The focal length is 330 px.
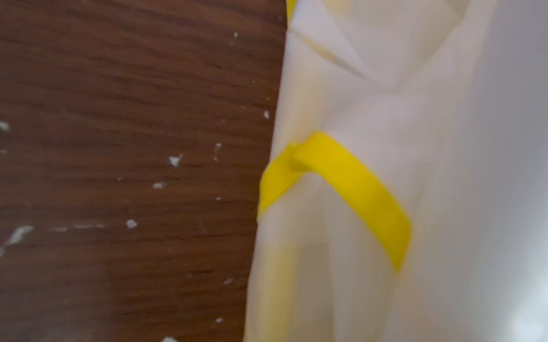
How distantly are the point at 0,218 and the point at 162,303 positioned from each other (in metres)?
0.044

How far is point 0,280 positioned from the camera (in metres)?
0.096

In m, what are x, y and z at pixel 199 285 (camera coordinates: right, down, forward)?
(-0.022, 0.035, 0.108)

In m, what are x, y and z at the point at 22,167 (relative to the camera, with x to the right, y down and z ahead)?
(-0.061, 0.000, 0.095)

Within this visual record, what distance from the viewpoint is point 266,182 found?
109mm

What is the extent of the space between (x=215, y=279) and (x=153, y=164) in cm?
3.8

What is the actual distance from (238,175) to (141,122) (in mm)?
30

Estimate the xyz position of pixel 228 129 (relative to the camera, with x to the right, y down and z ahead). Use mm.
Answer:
(-13, -11, 106)

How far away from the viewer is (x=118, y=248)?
0.333 ft

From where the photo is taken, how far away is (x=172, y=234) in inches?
4.12

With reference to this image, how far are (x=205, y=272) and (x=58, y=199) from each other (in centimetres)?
4.3

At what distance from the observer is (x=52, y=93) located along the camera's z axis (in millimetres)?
96

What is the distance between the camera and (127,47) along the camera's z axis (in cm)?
9.9

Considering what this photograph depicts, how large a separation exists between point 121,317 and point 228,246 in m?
0.035

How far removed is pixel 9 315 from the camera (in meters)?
0.097

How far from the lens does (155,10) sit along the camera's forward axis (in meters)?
0.099

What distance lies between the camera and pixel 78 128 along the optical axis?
0.097 m

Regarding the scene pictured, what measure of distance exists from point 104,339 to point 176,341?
19 mm
